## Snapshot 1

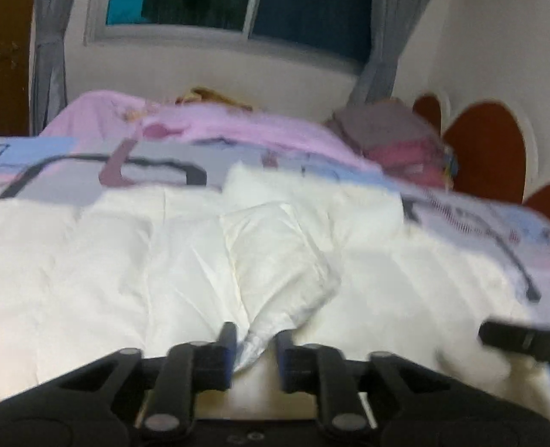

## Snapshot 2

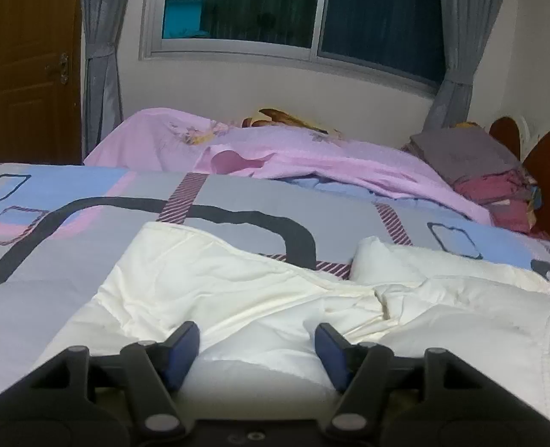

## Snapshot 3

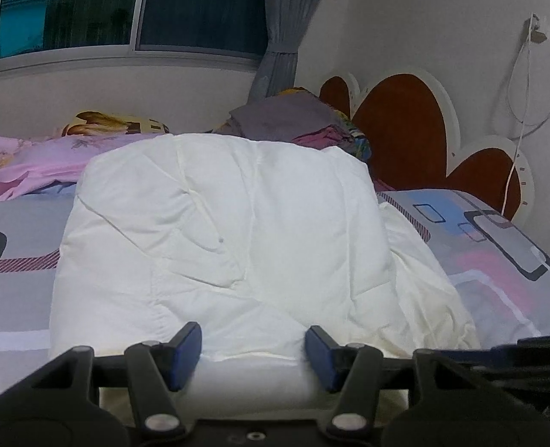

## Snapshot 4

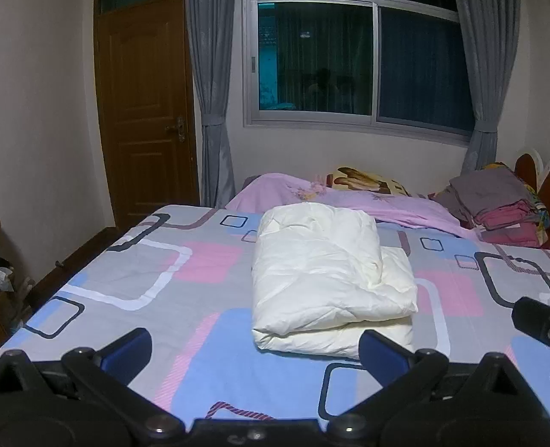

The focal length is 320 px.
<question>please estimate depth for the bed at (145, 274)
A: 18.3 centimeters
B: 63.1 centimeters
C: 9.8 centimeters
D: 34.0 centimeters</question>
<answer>B</answer>
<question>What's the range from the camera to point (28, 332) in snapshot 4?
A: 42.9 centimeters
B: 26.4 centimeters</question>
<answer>A</answer>
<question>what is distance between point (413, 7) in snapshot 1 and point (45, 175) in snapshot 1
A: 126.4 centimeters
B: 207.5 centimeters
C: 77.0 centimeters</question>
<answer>B</answer>
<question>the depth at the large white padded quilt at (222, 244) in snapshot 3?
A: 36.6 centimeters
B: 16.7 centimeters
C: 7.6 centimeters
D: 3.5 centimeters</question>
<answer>B</answer>
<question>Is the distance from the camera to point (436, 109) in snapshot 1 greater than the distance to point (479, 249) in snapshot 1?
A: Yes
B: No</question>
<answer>A</answer>
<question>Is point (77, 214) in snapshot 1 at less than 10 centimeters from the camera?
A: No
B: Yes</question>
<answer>A</answer>
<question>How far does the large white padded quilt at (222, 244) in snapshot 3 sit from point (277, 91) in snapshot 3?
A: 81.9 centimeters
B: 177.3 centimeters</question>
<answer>B</answer>
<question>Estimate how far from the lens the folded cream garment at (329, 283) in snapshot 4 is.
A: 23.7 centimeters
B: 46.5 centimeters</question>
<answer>B</answer>
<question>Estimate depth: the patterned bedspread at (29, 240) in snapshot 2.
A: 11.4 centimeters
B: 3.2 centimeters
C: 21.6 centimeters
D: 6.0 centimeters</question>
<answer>C</answer>
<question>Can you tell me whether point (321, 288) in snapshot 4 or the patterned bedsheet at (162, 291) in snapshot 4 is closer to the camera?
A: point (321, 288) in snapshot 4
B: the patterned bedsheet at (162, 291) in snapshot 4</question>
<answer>A</answer>
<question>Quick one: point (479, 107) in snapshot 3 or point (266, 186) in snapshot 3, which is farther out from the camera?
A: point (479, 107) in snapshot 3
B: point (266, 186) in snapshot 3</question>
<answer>A</answer>
